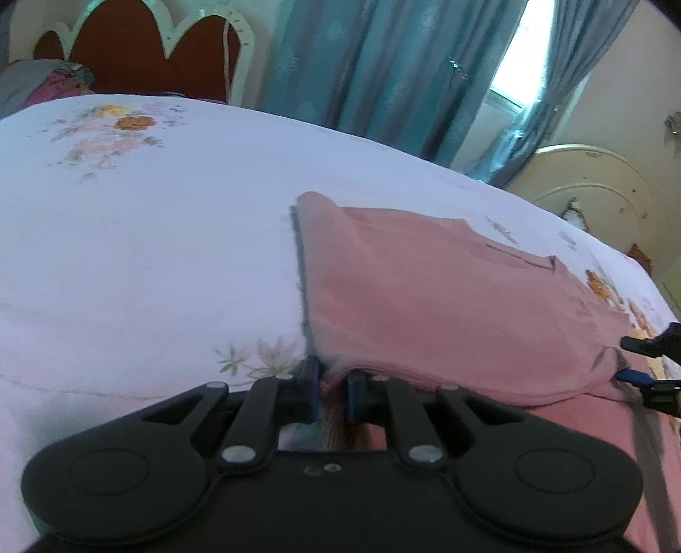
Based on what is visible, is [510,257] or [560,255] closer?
[510,257]

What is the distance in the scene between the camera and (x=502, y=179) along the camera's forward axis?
4.018ft

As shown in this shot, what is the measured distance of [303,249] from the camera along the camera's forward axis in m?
0.227

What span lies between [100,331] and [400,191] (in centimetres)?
34.2

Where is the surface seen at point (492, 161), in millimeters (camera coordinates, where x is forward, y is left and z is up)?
(1218, -708, 575)

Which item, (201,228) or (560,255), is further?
(560,255)

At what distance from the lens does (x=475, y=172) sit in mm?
1282

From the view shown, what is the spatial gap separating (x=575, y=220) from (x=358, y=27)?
54.23 inches

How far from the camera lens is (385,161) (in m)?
0.428

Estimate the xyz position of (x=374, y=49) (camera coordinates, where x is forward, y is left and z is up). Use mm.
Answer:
(932, -148, 900)

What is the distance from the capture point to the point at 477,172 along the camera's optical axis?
4.174 feet

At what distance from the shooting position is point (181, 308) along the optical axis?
0.158m

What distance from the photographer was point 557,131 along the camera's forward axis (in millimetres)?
1145

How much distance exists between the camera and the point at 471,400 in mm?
89

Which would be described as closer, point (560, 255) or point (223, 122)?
point (223, 122)

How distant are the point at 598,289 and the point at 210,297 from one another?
57.9 cm

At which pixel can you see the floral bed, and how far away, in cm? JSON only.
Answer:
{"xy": [149, 255], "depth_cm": 17.4}

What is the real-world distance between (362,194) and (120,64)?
1.400 m
